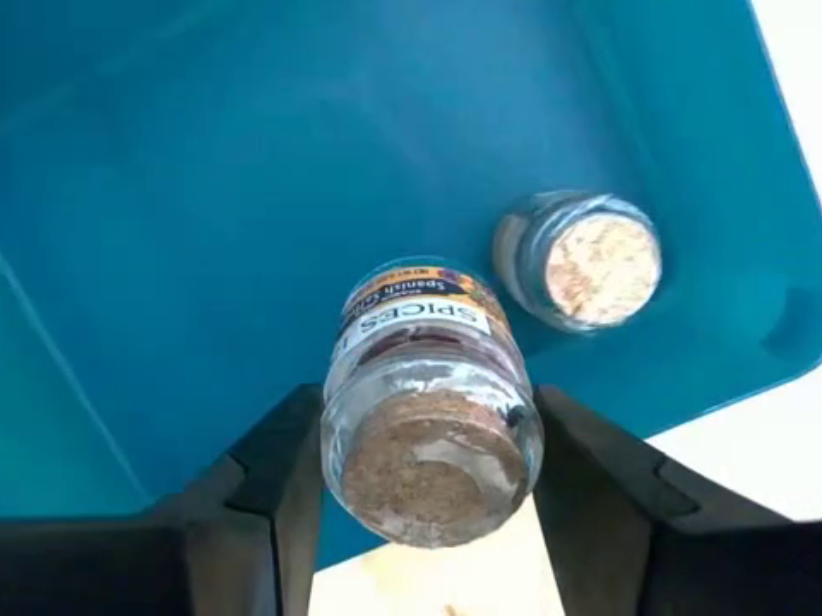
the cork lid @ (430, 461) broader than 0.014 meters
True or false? true
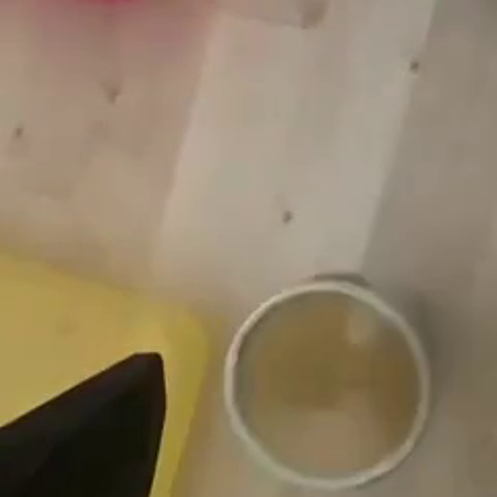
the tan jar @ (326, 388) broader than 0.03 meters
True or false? true
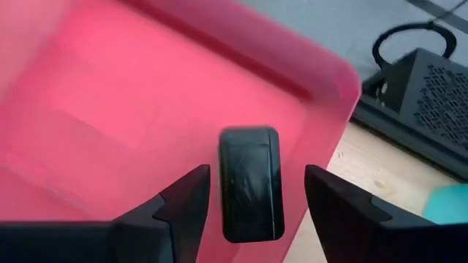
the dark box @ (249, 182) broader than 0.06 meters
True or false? false
